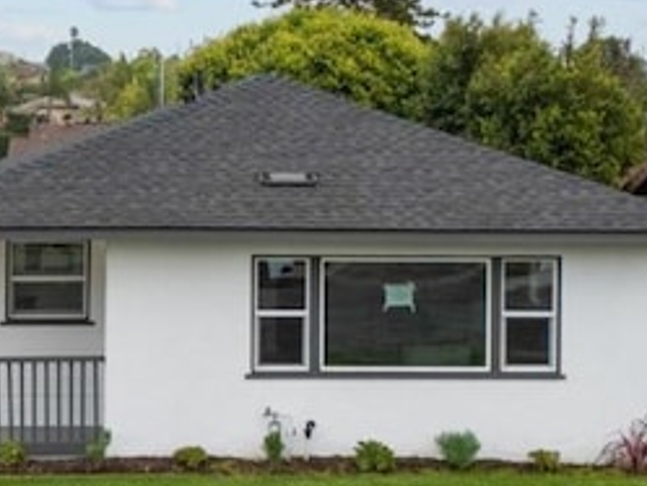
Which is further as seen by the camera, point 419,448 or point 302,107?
point 302,107

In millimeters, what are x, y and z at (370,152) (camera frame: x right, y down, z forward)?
(467, -912, 15205)

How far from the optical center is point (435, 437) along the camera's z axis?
45.0 feet

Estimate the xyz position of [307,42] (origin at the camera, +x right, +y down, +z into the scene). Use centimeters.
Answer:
(-34, -434, 3289)

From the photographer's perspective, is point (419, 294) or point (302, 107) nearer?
point (419, 294)

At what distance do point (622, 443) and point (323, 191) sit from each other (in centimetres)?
357

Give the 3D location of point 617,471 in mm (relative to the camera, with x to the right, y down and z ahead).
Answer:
(2620, 2042, 13593)

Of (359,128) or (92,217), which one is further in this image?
(359,128)

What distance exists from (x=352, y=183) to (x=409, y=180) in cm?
57

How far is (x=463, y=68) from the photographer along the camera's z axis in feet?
87.2

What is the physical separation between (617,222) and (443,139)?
8.51 ft

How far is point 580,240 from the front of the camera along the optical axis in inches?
534

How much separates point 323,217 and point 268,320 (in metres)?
1.09

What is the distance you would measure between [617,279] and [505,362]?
4.16 ft

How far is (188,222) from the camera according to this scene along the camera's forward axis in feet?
43.4

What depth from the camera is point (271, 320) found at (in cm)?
1371

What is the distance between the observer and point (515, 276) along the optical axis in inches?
548

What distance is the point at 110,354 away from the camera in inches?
532

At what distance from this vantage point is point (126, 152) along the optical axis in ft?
49.0

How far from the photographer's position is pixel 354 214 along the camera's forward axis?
1357 centimetres

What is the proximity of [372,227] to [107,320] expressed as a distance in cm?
251
